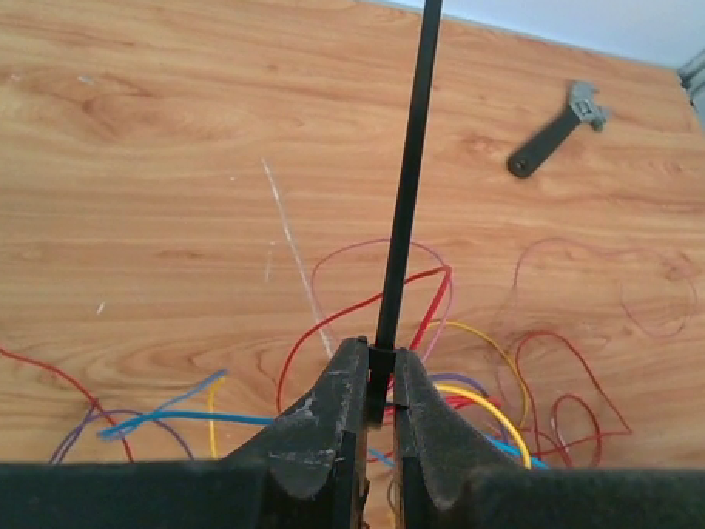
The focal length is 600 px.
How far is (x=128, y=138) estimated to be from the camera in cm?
40.1

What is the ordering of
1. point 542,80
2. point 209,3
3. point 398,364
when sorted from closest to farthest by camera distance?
1. point 398,364
2. point 209,3
3. point 542,80

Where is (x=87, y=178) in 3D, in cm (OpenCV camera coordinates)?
(-16.2, -5.3, 37.7)

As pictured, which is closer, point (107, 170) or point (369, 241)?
point (107, 170)

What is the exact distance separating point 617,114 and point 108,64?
0.515 metres

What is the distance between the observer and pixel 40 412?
0.311 meters

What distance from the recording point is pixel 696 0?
2.241 feet

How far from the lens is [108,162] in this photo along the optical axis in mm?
388

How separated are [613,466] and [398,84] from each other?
14.15 inches

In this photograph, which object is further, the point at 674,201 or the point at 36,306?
the point at 674,201

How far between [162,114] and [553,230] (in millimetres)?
333

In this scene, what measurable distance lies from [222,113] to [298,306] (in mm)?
154

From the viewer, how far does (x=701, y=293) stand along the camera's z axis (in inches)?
22.67

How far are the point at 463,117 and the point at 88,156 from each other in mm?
317

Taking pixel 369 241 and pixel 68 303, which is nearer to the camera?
pixel 68 303

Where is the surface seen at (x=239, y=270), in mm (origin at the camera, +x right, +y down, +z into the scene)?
(-72, 4, 390)

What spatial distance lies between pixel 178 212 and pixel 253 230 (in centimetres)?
4.9

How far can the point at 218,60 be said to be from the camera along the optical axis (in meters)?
0.459

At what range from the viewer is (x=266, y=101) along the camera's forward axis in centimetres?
46.1

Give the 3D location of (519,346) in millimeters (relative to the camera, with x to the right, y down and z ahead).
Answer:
(128, 63, 454)

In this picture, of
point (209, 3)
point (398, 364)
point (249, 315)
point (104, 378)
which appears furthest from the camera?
point (209, 3)

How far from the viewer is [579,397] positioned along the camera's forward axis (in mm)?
456

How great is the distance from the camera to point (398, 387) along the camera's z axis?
11.8cm
